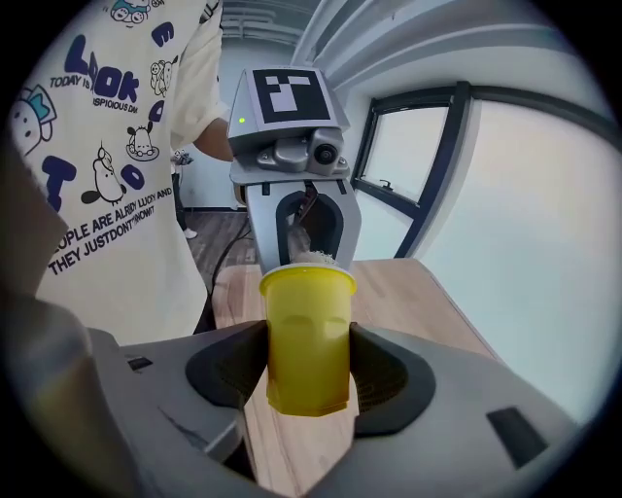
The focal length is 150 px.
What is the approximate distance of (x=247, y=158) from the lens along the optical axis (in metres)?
0.101

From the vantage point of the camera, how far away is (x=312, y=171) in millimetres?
111

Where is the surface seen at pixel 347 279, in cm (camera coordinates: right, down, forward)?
(2.3, 2.0, 9.2)

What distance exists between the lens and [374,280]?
1.378ft

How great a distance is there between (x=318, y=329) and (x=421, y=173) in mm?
1143

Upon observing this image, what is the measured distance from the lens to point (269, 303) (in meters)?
0.084

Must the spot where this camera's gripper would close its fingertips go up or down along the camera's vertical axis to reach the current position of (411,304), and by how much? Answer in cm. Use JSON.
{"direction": "down", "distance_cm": 10.9}

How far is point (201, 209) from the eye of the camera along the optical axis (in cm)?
191.7

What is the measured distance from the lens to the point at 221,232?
1.639 meters

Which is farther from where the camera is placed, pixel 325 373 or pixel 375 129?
pixel 375 129

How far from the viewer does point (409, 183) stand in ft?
2.876

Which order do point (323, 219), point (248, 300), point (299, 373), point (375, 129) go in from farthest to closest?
1. point (375, 129)
2. point (248, 300)
3. point (323, 219)
4. point (299, 373)

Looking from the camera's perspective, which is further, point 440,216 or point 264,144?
point 440,216

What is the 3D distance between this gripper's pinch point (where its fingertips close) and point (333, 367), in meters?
0.047

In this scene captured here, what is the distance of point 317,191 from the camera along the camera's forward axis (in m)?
0.118

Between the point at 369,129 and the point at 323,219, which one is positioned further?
the point at 369,129

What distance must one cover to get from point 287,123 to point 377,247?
1.235m

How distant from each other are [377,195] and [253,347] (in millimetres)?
1311

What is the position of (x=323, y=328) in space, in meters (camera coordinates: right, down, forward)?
(0.006, 0.042, 0.071)

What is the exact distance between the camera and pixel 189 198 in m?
1.770

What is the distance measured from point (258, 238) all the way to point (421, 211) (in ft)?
3.127

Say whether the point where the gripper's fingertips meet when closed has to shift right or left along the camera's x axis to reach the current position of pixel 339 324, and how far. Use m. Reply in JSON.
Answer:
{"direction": "right", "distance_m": 0.023}

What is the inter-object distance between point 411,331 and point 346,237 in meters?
0.340

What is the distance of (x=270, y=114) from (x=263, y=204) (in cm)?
6.4

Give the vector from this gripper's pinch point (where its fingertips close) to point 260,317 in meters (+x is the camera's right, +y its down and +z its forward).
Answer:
(-0.094, 0.086, 0.163)

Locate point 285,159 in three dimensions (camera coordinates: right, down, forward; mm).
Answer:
(-19, -65, 96)

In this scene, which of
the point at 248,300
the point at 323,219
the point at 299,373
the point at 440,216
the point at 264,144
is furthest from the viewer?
the point at 440,216
